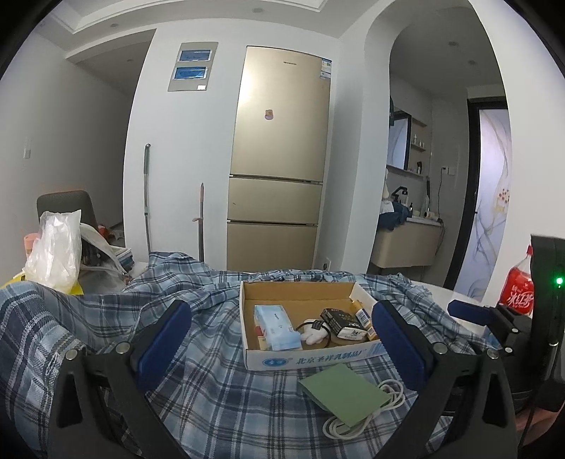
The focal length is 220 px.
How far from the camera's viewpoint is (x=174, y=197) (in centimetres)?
151.1

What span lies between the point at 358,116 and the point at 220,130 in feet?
3.28

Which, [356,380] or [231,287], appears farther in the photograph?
[231,287]

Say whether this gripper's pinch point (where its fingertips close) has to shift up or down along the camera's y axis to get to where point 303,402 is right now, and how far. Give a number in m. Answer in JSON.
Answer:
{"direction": "down", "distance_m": 0.151}

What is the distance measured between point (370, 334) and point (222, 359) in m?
0.21

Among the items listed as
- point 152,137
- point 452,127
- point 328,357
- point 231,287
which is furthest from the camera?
point 452,127

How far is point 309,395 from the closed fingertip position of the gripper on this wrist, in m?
0.16

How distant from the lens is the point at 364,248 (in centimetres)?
147.8

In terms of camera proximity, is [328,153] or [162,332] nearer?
[162,332]

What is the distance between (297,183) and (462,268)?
69.65 inches

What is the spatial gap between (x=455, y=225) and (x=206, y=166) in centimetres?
227.5

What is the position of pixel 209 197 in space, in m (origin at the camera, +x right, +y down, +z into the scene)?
(-0.552, -0.307, 1.571)

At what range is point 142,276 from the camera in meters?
0.34

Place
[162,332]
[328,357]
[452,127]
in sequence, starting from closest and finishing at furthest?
[162,332]
[328,357]
[452,127]

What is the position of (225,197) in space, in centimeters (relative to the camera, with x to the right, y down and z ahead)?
(-43.1, -31.3, 159.6)

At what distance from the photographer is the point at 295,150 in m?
1.12

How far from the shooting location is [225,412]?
17.1 centimetres

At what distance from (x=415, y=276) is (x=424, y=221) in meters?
0.89

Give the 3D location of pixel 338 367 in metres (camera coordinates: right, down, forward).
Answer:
(0.074, 0.172, 0.246)

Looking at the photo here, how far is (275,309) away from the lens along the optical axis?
301mm

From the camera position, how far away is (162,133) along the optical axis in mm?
1349

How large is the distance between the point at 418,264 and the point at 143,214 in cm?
237.2

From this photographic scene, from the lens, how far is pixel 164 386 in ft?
0.60

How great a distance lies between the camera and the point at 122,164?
2.85 metres

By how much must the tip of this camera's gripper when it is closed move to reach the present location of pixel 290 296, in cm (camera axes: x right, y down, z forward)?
(1.6, 7.9, 28.7)

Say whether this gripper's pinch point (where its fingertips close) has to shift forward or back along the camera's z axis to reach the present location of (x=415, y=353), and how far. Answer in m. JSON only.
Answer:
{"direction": "back", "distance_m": 0.067}

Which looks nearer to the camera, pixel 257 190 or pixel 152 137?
pixel 257 190
